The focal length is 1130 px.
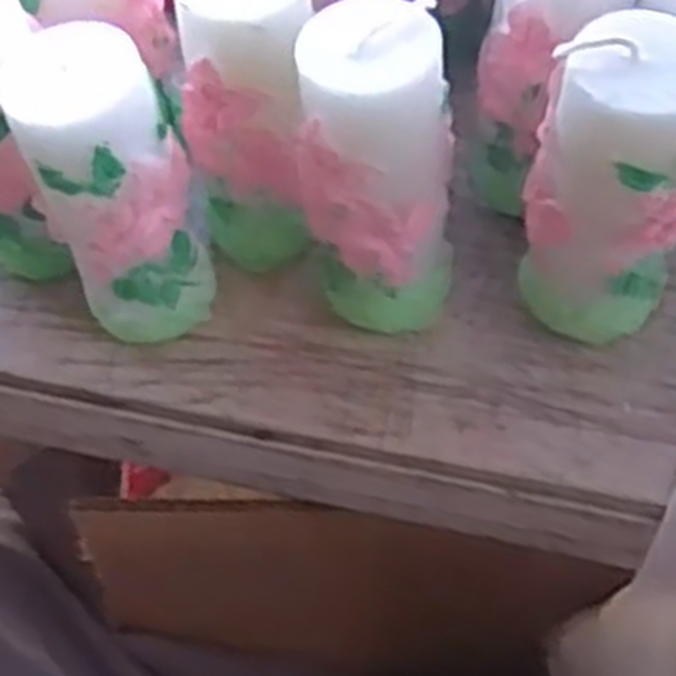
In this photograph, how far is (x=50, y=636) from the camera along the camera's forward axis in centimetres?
48.8

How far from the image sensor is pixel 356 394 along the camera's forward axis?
0.356m

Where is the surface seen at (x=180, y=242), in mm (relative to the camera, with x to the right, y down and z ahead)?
(-47, -29, 335)

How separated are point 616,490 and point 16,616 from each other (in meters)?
0.270

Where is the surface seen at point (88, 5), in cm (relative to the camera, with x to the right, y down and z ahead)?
(-7.2, -9.7, 32.0)

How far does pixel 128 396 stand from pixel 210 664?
0.208 meters

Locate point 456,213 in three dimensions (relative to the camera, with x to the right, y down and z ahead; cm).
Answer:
(4.0, -4.2, 38.4)

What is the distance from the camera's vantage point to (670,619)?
39.1 centimetres

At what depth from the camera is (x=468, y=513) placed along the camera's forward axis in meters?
0.363

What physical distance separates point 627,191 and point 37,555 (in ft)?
1.079

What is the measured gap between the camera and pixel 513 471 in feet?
1.140

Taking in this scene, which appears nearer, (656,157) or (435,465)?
(656,157)

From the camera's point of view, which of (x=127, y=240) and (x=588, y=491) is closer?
(x=127, y=240)

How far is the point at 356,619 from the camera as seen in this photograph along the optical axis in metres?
0.544

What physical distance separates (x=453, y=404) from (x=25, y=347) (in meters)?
0.139

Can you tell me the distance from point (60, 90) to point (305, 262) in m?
0.118

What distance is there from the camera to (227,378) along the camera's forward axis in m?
0.361

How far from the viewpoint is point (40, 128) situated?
0.909 ft

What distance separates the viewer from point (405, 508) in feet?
1.211

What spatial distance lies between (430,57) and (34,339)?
161 mm
